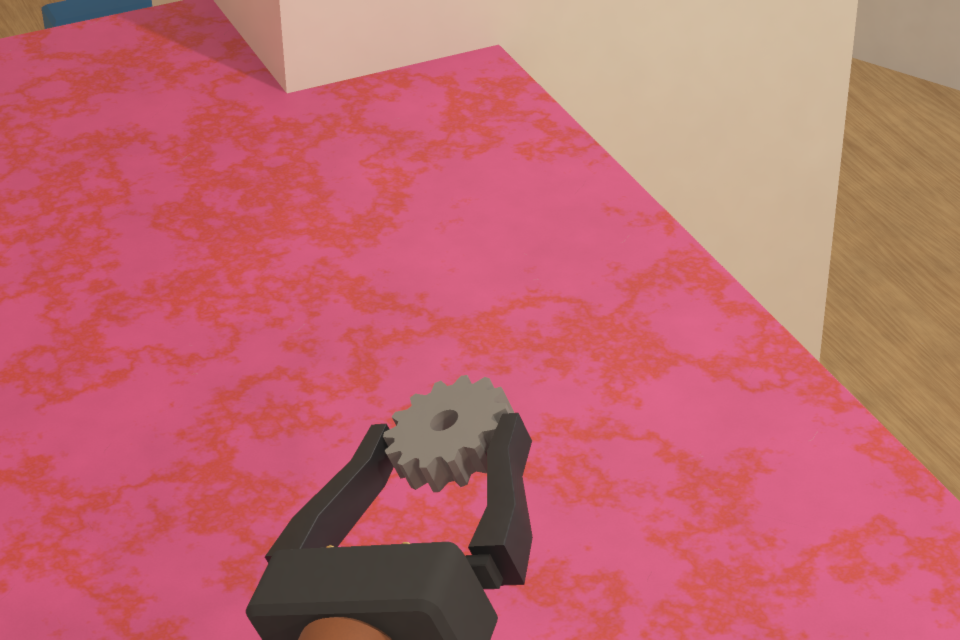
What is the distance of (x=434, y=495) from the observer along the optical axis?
1025 millimetres

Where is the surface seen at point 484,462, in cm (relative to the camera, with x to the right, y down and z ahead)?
(0.2, 5.8, 81.7)

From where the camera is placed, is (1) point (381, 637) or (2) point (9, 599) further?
(2) point (9, 599)

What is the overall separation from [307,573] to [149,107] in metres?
0.66

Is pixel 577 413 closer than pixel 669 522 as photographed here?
No

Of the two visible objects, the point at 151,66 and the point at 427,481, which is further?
the point at 151,66

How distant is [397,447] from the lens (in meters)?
0.83

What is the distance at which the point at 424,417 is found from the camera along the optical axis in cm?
84.1

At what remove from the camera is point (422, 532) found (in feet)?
3.29

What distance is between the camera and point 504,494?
2.556 ft

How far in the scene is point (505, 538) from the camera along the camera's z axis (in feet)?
2.48

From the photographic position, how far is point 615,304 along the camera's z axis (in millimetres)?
1160

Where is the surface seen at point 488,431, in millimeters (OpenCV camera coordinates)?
(3, 46, 818)

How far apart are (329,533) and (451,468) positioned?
2.25 inches

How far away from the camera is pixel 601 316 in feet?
3.78

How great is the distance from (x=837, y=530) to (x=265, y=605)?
35.4 cm

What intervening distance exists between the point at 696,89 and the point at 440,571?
84.9 centimetres
